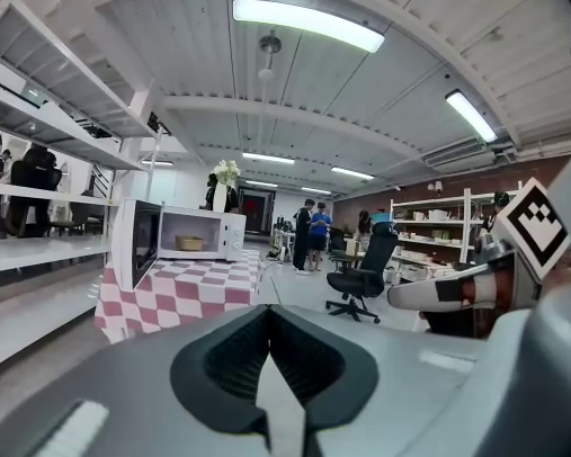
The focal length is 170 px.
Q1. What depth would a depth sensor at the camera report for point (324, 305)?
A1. It's 2.10 m away.

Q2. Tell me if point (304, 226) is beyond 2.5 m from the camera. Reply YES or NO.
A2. YES

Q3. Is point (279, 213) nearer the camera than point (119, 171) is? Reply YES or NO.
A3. NO

